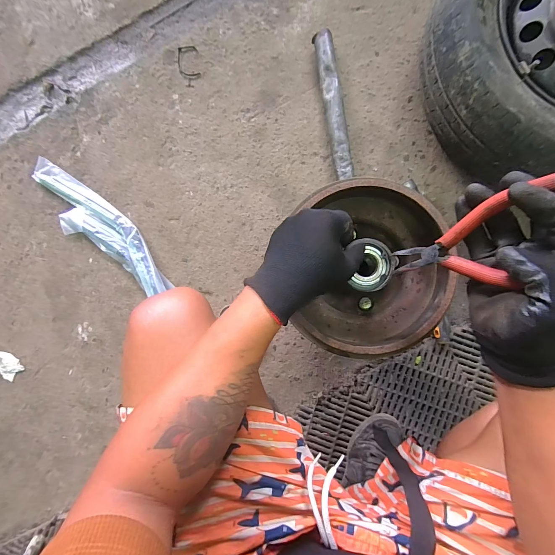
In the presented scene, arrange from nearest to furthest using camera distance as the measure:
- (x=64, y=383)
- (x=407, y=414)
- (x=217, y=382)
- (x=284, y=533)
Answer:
(x=217, y=382)
(x=284, y=533)
(x=407, y=414)
(x=64, y=383)

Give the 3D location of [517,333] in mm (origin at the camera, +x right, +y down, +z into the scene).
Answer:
(182, 43, 217)

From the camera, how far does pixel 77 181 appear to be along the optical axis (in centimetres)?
68.2

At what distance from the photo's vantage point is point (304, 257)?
27.5 cm

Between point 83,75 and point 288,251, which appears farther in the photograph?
point 83,75

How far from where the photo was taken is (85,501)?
0.211m

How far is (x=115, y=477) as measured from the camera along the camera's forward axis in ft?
0.713

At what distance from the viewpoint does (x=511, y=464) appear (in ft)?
0.837

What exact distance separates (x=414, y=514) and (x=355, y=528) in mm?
64

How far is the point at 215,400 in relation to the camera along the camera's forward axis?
24.5 cm

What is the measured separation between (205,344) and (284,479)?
180mm

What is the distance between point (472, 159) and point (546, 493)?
0.534m

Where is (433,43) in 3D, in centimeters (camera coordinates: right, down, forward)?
(28.3, -42.2, 51.7)

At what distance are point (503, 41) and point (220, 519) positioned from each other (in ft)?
2.589

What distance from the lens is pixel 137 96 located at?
27.07 inches

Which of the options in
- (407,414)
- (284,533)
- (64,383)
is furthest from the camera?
(64,383)

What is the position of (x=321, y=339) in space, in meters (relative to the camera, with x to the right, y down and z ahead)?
(0.056, 0.078, 0.362)

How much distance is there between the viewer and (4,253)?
2.304ft

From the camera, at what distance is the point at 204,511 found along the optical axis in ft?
0.935

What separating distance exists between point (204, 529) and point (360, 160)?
2.216 feet

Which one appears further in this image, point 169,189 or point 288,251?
point 169,189

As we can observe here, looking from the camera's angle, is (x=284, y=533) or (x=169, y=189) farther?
(x=169, y=189)

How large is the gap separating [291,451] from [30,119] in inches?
37.34
